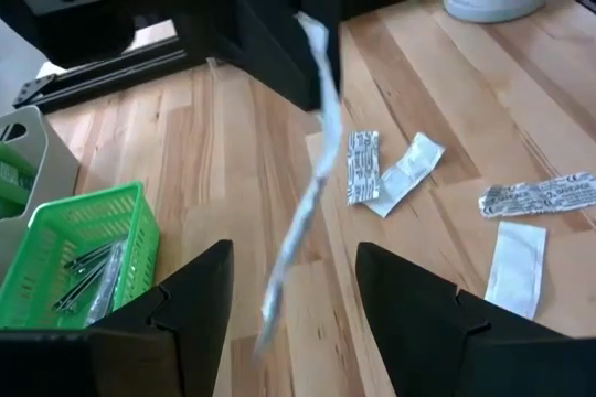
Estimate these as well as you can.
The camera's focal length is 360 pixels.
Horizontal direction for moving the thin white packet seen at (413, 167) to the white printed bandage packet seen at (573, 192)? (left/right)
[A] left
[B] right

B

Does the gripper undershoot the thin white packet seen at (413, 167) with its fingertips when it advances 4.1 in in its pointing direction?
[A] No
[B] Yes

B

